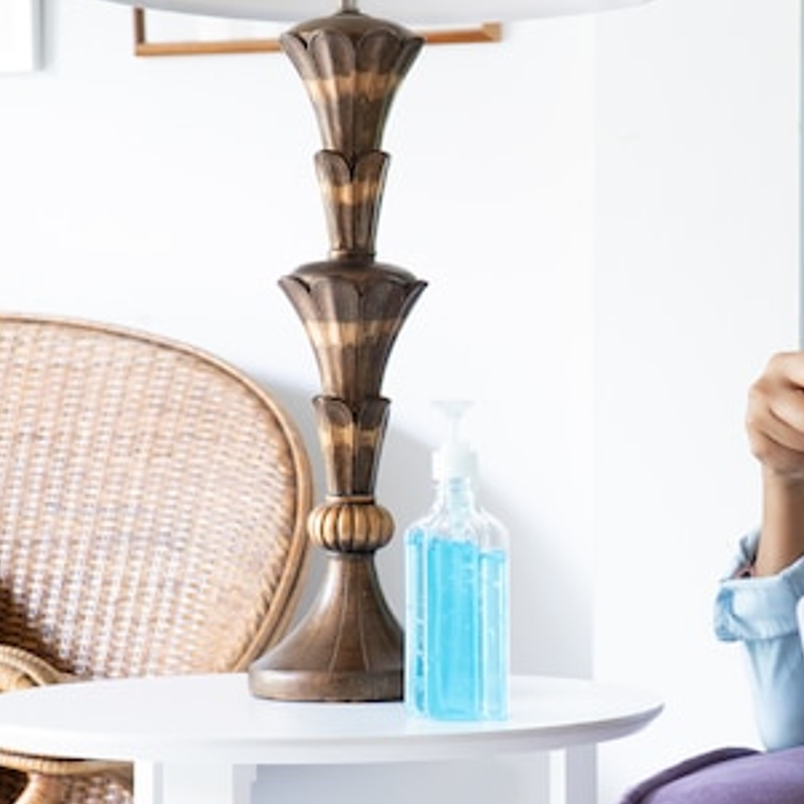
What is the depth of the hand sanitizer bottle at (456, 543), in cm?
147.6
